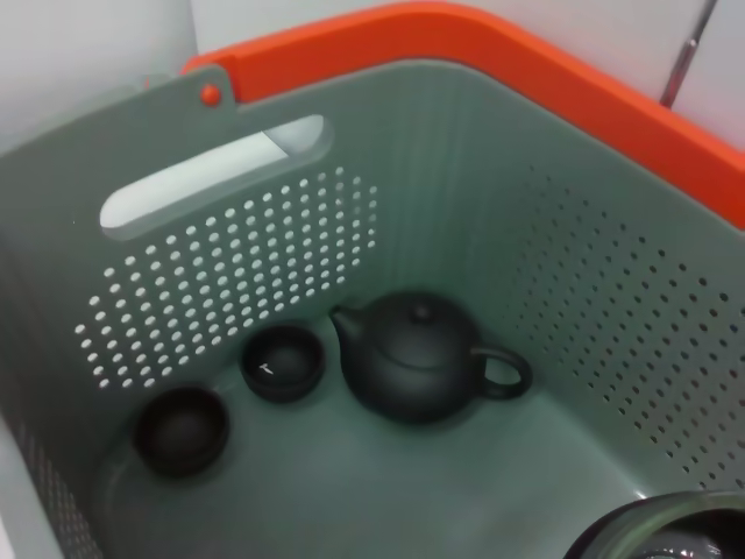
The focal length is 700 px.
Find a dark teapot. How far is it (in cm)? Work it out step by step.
Location: (414, 355)
Edge pixels: (418, 293), (447, 414)
Apparent span = √((447 − 418)² + (414 − 293)²) = 124 px
Physical span ≈ 6.7 cm
Distance from the camera = focal length × physical span ÷ apparent span = 700 × 6.7 ÷ 124 = 37.8 cm
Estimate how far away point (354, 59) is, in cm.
31.8
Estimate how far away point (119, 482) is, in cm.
36.0
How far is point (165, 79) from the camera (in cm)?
27.3
